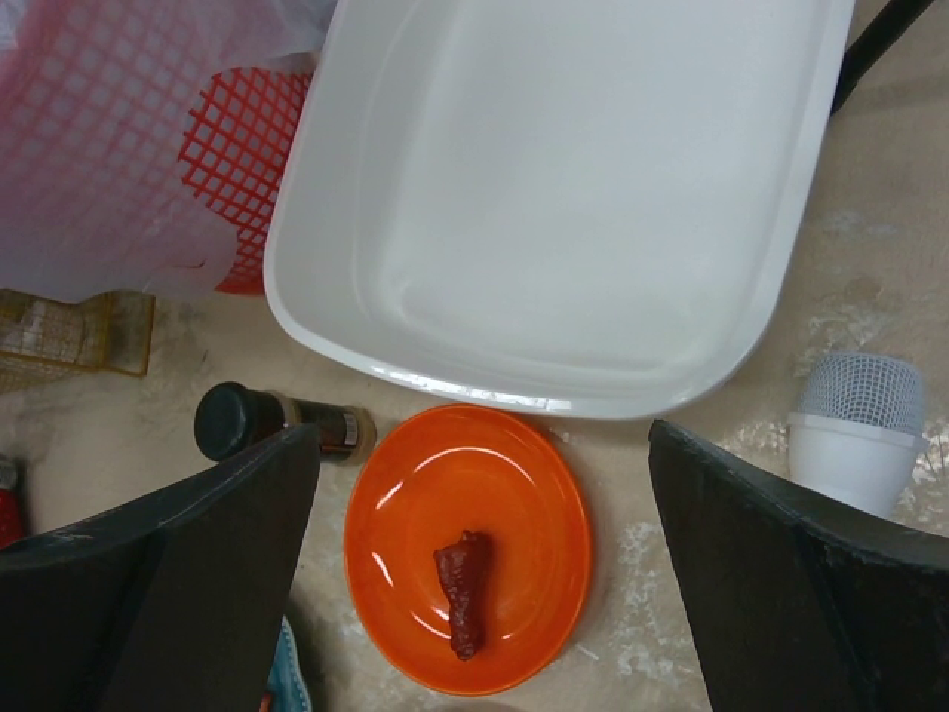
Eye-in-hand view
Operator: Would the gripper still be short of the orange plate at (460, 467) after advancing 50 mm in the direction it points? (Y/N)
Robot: Y
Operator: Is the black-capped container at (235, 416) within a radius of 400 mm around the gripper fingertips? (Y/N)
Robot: Y
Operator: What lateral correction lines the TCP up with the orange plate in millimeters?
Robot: left 14 mm
